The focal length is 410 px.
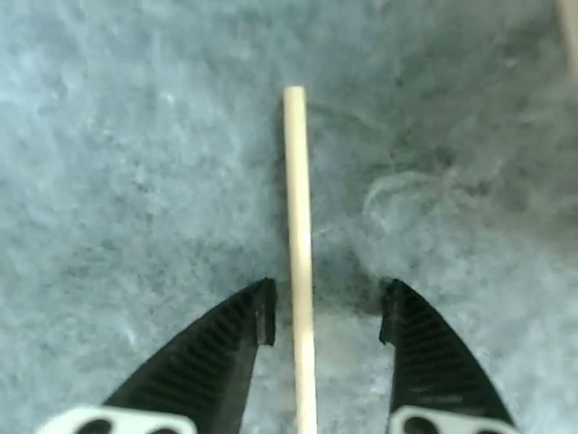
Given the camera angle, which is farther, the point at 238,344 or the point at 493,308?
the point at 493,308

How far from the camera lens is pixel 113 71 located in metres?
0.11

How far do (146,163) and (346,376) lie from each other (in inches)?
3.36

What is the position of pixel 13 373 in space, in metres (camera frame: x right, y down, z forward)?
(-0.081, 0.044, 0.114)

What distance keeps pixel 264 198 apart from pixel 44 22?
0.07 m

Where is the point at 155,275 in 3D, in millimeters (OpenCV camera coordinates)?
(-40, 16, 114)

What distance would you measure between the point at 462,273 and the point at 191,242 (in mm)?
81

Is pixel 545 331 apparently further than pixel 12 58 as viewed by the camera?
Yes

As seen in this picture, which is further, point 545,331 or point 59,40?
point 545,331

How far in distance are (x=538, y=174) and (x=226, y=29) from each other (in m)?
0.10

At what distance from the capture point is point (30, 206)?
109 mm

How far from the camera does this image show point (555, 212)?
0.12 meters

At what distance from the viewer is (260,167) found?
0.11 metres

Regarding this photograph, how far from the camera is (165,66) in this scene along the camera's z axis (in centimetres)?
10.8

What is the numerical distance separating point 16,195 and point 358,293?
0.10 metres

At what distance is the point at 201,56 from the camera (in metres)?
0.11

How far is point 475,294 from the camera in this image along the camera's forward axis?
125mm

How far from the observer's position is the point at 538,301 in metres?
0.13

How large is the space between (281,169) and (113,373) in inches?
2.98

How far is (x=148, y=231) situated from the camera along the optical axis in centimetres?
11.3

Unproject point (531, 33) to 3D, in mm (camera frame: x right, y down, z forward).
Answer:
(66, -53, 116)
